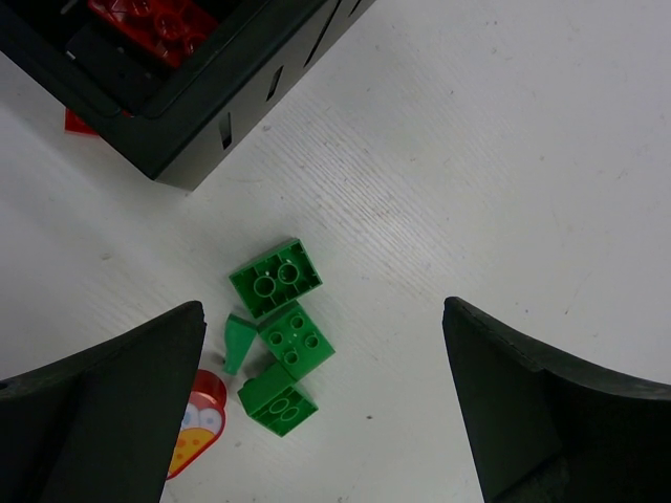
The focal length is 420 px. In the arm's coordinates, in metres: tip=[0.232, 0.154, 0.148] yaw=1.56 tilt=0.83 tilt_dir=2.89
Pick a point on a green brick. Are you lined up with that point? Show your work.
Green brick: pixel (280, 277)
Where the gripper would land if lowered straight down: (285, 274)
Offset right in the picture ≈ -0.003 m
Offset up in the picture ≈ -0.001 m
Picture right, in the arm's axes = (cos(yaw), sin(yaw)) = (cos(1.56), sin(1.56)) = (0.011, 1.000)
Picture up, in the arm's axes = (-sin(yaw), cos(yaw)) = (-1.000, 0.011)
Move = offset right * picture right + offset up * picture up = -0.003 * (0.011, 1.000) + (-0.001) * (-1.000, 0.011) = (0.001, -0.003) m
Target = tip + move = (0.232, 0.154) + (0.001, -0.003) = (0.233, 0.151) m
Distance to move = sqrt(0.001^2 + (-0.003)^2) = 0.003 m
Lined up (within 0.02 m)? 0.003 < 0.02, so yes
